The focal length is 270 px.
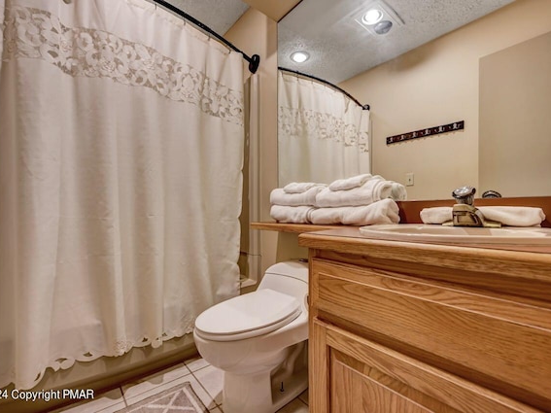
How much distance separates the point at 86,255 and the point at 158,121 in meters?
0.69

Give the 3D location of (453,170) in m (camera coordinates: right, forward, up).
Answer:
(0.66, 0.97, 0.13)

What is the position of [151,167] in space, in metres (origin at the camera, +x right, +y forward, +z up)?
(-0.60, 1.30, 0.19)

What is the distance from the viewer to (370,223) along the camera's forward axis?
1.00 metres

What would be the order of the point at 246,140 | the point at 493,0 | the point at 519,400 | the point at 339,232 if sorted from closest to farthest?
the point at 519,400
the point at 339,232
the point at 493,0
the point at 246,140

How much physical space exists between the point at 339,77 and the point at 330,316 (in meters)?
1.17

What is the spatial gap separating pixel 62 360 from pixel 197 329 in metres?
0.65

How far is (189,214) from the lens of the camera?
4.74 ft

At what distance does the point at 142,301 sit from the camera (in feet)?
4.30

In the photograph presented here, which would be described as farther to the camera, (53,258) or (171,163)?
(171,163)

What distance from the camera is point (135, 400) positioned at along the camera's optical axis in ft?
3.93

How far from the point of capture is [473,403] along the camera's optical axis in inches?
16.5

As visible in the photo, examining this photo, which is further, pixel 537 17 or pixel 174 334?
pixel 174 334

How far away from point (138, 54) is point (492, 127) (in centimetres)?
151

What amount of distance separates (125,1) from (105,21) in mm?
159

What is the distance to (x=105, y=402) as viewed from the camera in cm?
120

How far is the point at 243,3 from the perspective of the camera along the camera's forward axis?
5.64 ft

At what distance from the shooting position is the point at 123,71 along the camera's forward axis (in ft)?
4.05

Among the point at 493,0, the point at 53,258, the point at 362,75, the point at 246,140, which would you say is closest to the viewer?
the point at 493,0

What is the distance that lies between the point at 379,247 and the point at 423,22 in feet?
3.40

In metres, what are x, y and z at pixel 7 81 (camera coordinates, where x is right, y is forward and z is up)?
(-0.99, 1.02, 0.46)

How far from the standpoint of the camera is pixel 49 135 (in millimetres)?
1056
